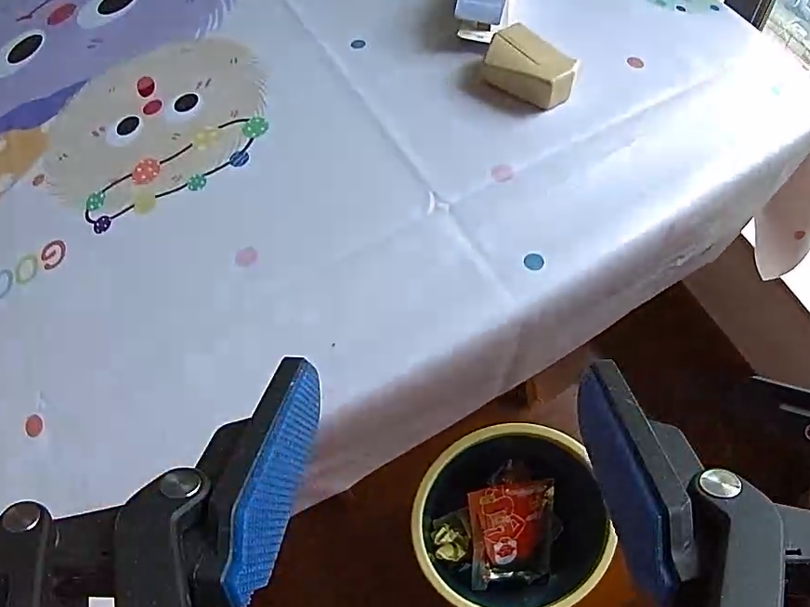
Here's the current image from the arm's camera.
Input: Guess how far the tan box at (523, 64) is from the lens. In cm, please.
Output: 36.5 cm from the camera.
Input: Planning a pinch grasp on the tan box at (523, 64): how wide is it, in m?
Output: It's about 0.063 m across.
